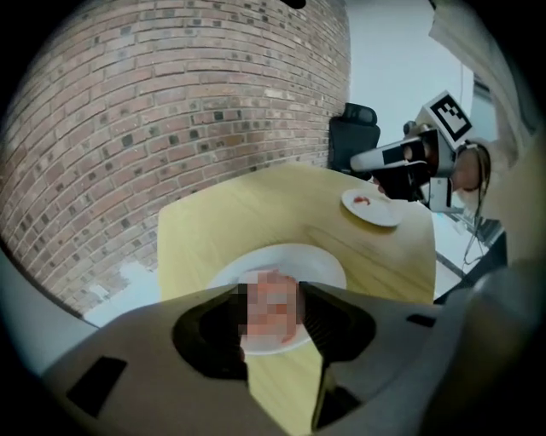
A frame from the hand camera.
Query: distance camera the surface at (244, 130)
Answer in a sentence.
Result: Looking through the camera, the surface at (244, 130) is about 559mm away.
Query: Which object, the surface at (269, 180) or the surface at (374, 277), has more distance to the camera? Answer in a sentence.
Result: Of the surface at (269, 180) and the surface at (374, 277), the more remote from the camera is the surface at (269, 180).
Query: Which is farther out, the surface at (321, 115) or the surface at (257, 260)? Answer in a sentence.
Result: Comparing the surface at (257, 260) and the surface at (321, 115), the more distant object is the surface at (321, 115).
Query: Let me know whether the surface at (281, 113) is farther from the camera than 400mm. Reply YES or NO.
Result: YES
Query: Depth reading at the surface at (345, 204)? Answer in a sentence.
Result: The surface at (345, 204) lies at roughly 264mm from the camera.
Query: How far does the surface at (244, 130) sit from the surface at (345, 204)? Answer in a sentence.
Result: The distance of the surface at (345, 204) from the surface at (244, 130) is about 596mm.
